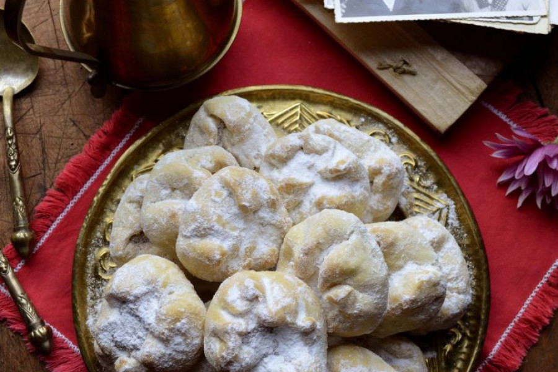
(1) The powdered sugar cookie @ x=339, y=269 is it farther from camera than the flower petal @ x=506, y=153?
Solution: No.
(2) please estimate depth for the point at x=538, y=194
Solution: About 541 millimeters.
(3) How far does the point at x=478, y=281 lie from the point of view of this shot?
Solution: About 498 millimeters.
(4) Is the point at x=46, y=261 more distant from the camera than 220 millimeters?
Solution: Yes.
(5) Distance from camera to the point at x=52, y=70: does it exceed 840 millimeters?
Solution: No.
